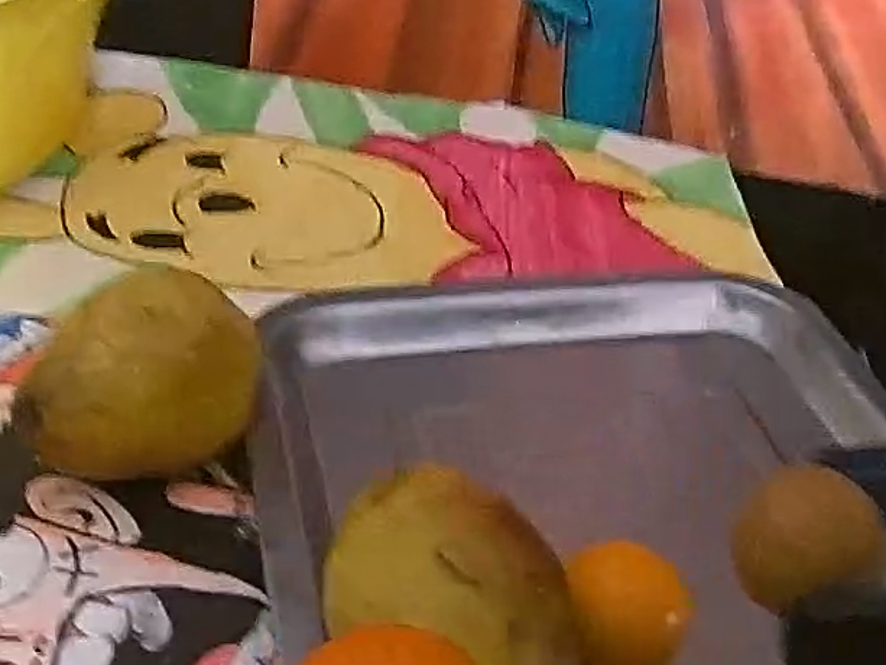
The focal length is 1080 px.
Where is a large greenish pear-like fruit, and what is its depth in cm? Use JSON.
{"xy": [145, 373], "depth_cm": 26.2}
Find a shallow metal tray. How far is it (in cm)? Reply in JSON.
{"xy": [794, 344], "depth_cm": 35.4}
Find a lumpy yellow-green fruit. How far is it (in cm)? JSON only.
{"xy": [447, 570], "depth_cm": 20.7}
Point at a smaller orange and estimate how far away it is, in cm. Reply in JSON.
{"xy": [626, 607], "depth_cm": 23.5}
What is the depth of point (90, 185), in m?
0.442
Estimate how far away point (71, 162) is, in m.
0.457
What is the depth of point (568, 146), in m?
0.523
